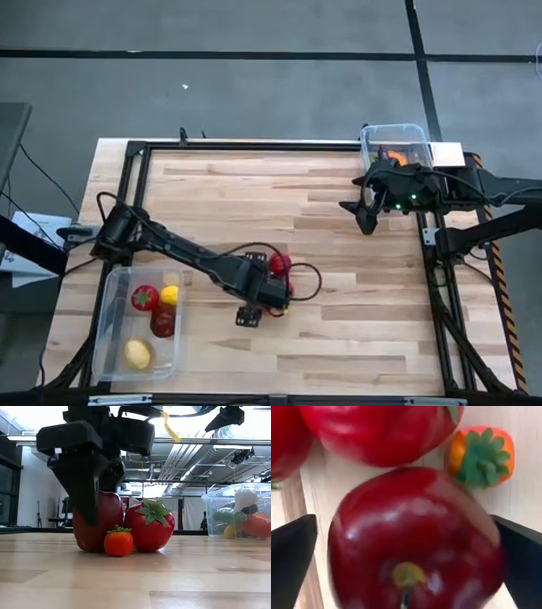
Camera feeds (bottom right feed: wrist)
Query: Break down the path from the hand to the green calyx at x=482, y=455 into its three gripper-frame parts. Use cm.
Result: 3.8 centimeters right, 3.1 centimeters up, 1.3 centimeters forward.
Query: What's the camera's distance to the dark red apple at x=413, y=541? Use cm.
Result: 7.4 centimeters.
